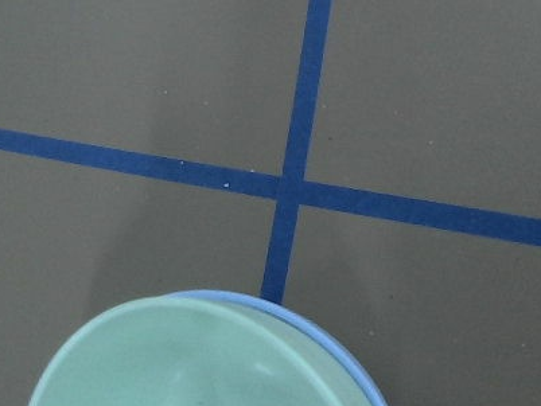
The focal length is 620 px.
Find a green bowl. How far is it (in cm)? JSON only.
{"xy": [209, 382], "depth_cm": 23.7}
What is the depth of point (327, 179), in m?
0.254
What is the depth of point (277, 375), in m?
0.230
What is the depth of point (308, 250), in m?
0.252
